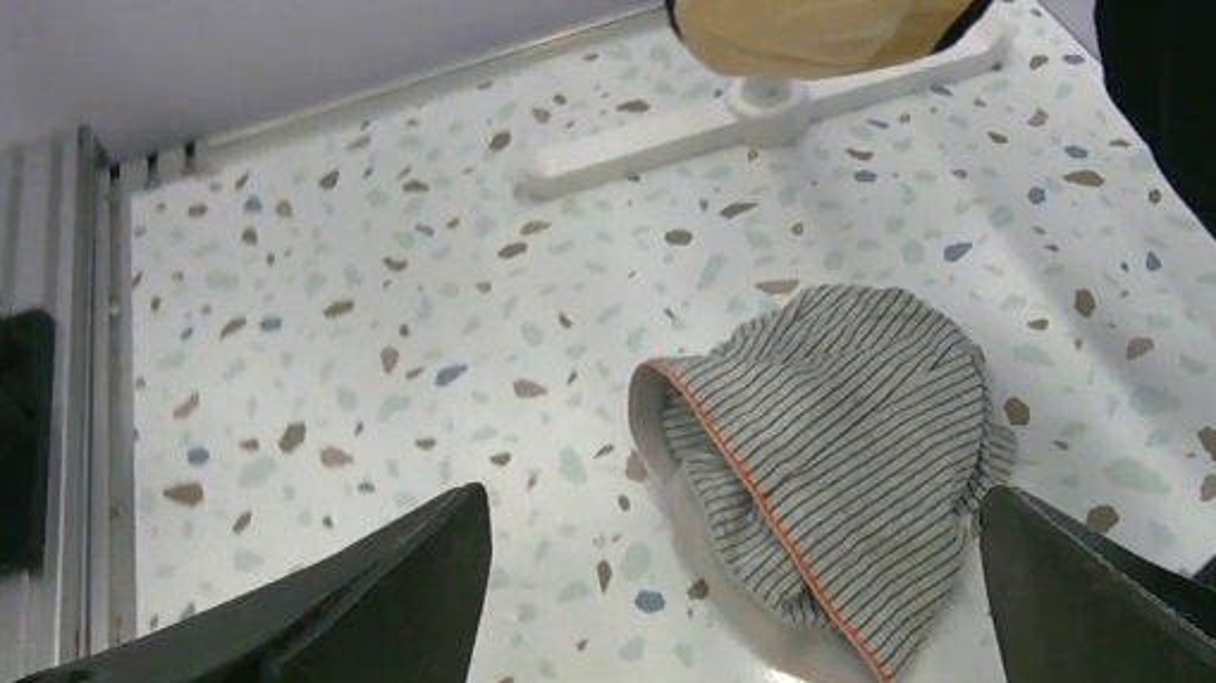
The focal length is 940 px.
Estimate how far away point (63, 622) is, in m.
0.504
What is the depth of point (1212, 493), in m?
0.494
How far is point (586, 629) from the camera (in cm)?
48.1
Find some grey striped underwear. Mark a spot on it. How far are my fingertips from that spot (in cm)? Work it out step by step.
Where the fingertips would meet: at (733, 509), depth ≈ 14.9 cm
Grey striped underwear: at (827, 452), depth ≈ 46.4 cm
Ahead = object depth - fingertip depth = 46.4 - 14.9 = 31.5 cm
Right of the fingertips ≈ 4.3 cm
Down from the fingertips ≈ 1.0 cm
Distance = √(ahead² + right² + down²) = √(31.5² + 4.3² + 1.0²) = 31.8 cm
